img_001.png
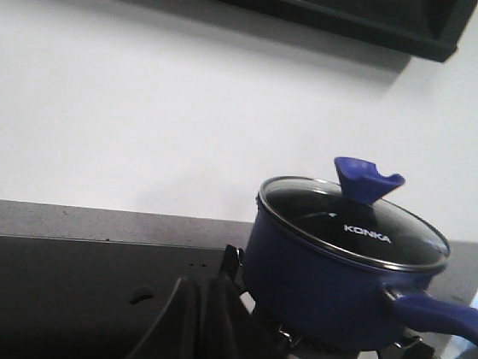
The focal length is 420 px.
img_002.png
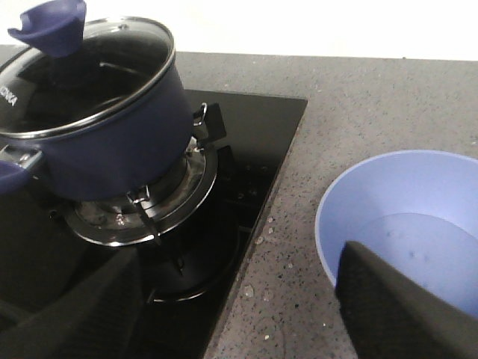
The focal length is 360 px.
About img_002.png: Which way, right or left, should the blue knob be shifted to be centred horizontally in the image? right
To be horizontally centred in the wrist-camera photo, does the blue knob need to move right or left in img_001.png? left
